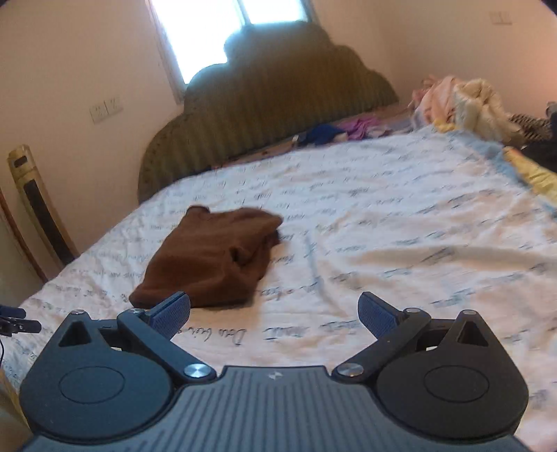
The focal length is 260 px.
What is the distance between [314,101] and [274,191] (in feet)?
4.001

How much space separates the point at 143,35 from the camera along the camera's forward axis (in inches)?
37.91

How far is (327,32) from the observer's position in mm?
1491

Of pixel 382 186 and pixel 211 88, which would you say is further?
pixel 211 88

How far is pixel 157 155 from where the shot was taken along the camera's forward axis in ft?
3.870

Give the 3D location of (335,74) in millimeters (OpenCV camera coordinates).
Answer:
(421, -1133, 1563)

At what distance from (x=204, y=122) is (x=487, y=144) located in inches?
49.51

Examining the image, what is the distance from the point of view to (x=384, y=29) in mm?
1663

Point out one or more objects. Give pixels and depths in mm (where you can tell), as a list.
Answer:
- bare sheet [400, 226]: 357 mm
- tall fan [38, 205]

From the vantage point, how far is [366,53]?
169.8 centimetres

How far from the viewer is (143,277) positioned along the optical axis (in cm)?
45.1

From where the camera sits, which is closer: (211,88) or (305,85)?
(211,88)

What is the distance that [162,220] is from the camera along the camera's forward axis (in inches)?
26.29

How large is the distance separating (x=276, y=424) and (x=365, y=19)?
263.7 cm

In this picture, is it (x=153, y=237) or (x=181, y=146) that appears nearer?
(x=153, y=237)

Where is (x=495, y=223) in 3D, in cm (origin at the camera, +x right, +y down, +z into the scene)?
(30.7, -1.6, 26.6)

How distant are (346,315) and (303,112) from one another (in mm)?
1535

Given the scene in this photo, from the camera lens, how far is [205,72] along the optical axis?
1.172 metres
